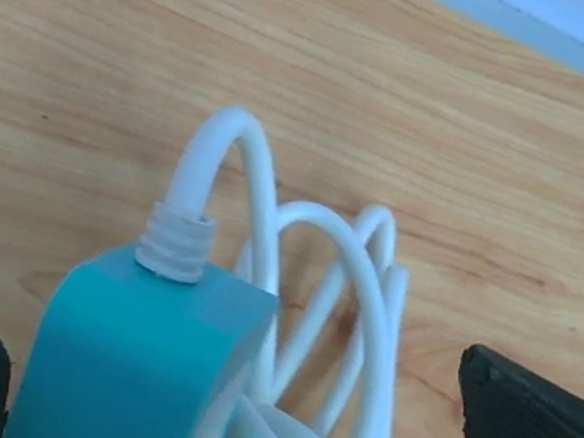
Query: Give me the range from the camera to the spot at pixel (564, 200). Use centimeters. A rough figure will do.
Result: Maybe 32 cm.
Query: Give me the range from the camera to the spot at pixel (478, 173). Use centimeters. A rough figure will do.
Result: Maybe 30 cm.
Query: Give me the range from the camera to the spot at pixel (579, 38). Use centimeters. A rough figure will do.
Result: Maybe 34 cm.
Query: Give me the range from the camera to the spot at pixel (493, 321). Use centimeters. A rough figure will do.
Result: Maybe 30 cm.
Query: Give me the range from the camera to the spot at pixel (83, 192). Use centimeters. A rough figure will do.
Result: Maybe 23 cm.
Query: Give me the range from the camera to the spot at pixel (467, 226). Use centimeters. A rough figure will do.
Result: Maybe 30 cm.
